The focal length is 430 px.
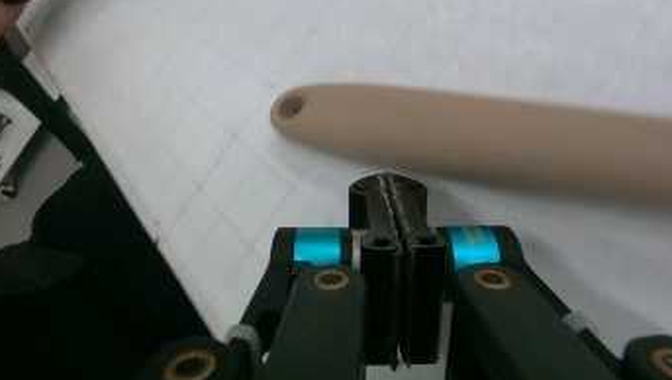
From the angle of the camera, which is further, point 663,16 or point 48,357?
point 48,357

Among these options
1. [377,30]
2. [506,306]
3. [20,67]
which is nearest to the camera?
[506,306]

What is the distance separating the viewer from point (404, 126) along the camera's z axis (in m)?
0.112

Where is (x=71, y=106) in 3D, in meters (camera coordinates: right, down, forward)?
(-0.159, -0.050, 0.255)

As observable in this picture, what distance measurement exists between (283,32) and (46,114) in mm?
315

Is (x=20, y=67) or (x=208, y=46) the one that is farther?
(x=20, y=67)

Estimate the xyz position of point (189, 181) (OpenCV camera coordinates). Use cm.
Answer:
(-5.7, -0.3, 16.6)

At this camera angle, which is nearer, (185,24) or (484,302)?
(484,302)

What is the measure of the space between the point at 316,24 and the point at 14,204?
88.74 inches

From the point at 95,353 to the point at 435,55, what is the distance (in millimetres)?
255

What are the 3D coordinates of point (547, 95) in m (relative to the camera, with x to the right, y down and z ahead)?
(0.051, -0.023, 0.101)

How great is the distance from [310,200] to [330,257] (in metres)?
0.051

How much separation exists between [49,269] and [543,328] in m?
0.336

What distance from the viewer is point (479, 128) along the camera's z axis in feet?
0.332

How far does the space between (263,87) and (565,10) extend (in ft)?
0.332

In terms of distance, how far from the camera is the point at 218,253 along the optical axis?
144 millimetres

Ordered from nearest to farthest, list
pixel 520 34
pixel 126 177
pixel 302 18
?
pixel 520 34, pixel 302 18, pixel 126 177

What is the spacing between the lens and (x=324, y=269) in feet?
0.232

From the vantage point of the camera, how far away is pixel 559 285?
0.086m

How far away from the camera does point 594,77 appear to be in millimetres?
97

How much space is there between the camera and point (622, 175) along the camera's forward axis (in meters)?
0.085

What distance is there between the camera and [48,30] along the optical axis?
0.328m

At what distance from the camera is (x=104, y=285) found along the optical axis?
0.917 feet
